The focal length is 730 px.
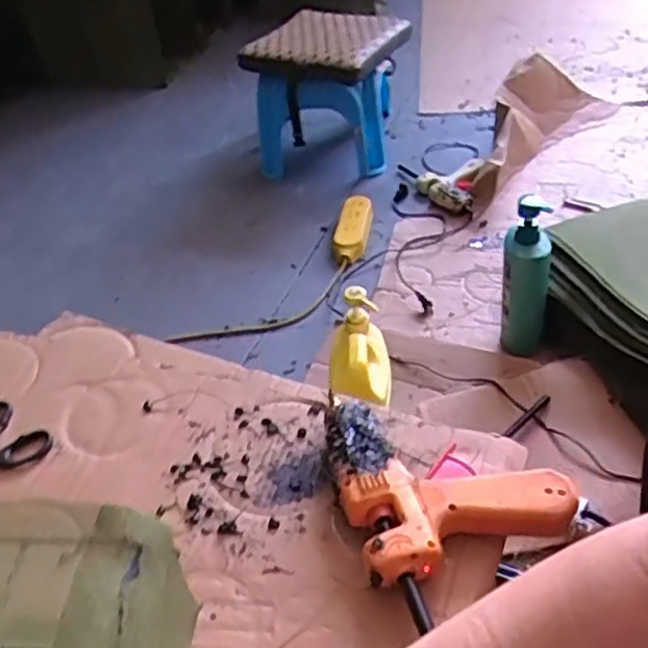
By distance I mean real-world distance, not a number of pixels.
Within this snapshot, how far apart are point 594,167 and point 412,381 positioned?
71.7 centimetres

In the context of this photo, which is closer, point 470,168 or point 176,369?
point 176,369

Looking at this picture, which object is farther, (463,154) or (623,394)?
(463,154)

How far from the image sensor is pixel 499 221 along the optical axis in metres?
1.40

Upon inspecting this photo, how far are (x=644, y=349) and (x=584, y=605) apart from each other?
28.96 inches

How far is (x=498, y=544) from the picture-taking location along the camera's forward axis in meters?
0.52

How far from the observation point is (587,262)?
1.08 metres

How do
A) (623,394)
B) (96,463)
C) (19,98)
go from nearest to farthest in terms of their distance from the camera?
(96,463) < (623,394) < (19,98)

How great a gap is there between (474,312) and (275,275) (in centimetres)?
37.7

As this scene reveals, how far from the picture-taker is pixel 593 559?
0.30 m

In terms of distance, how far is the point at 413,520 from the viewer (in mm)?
505

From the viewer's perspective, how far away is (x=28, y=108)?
211.9cm

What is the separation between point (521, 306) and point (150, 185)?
35.36 inches

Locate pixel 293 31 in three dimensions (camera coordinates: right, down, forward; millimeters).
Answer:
(-64, -604, 1519)

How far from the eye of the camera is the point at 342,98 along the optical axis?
4.866ft

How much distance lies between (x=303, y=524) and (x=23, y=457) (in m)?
0.25

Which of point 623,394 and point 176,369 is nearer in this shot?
point 176,369

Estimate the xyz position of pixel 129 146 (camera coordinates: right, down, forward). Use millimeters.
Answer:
(-448, -409, 1683)

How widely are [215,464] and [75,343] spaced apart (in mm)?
224

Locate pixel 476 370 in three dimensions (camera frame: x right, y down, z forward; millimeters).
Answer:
(228, 69, 1089)

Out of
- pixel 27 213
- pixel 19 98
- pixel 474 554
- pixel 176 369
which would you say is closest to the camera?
pixel 474 554

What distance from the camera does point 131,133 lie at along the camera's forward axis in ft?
5.77

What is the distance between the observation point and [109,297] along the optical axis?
141.0 cm
